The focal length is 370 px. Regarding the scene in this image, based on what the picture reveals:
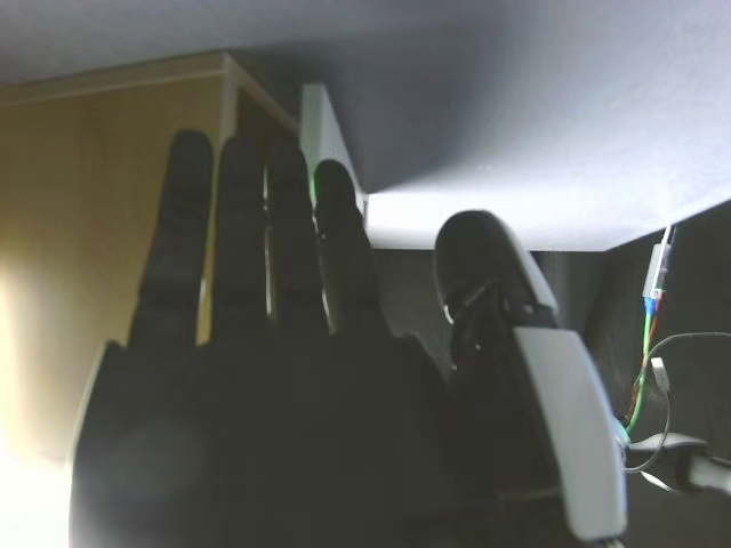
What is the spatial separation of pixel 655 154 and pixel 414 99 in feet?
0.778

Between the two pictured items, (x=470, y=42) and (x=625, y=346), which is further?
(x=625, y=346)

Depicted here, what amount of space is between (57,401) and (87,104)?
0.208 m

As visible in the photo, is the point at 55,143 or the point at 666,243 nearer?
the point at 55,143

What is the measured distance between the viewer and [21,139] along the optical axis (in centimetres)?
25.5

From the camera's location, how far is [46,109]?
0.249 meters

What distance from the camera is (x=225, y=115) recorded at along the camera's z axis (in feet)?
0.700

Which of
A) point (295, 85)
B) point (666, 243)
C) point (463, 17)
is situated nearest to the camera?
point (463, 17)

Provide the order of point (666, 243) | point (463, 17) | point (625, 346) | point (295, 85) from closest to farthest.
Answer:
point (463, 17)
point (295, 85)
point (666, 243)
point (625, 346)

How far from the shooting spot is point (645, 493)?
2.721ft

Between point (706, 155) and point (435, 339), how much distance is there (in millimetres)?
699

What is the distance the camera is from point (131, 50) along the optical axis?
0.215 metres

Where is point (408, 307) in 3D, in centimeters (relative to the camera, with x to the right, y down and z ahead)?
(10.8, 3.6, 96.7)

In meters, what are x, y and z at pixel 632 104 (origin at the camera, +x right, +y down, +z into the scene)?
(0.184, -0.132, 0.242)

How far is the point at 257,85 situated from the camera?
0.792 feet

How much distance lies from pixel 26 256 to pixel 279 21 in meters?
0.243

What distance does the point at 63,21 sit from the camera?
0.189 m

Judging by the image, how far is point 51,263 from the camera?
0.245m

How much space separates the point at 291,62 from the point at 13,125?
22.5cm

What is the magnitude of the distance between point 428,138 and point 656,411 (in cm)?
88.4

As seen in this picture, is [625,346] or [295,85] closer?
[295,85]

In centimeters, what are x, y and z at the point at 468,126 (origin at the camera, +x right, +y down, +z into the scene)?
(8.2, -13.6, 29.1)

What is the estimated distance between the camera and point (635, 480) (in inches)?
32.84
